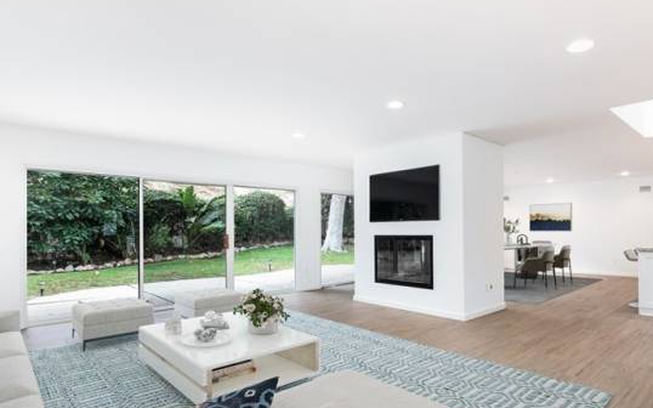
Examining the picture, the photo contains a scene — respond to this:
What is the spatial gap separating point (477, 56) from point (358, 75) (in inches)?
37.6

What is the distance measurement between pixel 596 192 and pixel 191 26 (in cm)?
1026

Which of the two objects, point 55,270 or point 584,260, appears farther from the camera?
point 584,260

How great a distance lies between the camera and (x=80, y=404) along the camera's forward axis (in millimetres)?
2867

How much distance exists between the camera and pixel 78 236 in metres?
5.89

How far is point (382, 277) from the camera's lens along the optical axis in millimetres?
6056

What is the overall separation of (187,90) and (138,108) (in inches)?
37.1

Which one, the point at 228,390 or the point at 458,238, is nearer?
the point at 228,390

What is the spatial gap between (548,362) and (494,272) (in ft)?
7.30

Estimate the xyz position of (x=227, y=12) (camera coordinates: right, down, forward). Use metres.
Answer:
(-0.55, -1.11, 2.40)

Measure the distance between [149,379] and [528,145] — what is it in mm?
5608

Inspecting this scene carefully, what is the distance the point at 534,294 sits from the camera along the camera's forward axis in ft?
21.2

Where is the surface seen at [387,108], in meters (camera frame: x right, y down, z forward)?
(0.67, -1.00, 4.13)

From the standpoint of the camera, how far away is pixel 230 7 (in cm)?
234

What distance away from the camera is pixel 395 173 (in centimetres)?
583

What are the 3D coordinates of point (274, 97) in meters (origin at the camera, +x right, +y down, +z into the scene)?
(-0.47, -1.02, 3.91)

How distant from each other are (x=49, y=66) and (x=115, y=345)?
2.66 m

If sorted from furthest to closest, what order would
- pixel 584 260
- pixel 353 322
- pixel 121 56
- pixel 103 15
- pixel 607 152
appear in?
pixel 584 260 → pixel 607 152 → pixel 353 322 → pixel 121 56 → pixel 103 15

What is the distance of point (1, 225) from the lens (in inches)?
204

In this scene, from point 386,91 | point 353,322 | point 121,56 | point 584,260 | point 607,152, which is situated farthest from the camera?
point 584,260

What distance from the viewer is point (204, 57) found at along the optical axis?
9.99 ft

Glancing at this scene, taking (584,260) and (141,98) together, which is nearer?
(141,98)

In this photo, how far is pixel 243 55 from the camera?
9.76ft
